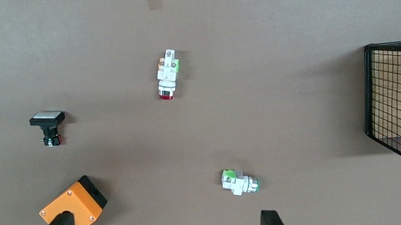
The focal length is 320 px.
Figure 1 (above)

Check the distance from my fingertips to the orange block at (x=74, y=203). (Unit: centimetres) 42.7
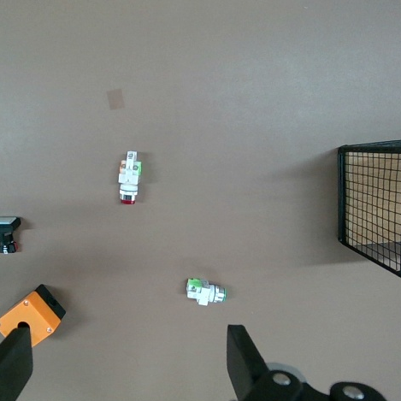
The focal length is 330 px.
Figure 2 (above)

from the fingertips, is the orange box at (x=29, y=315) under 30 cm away no
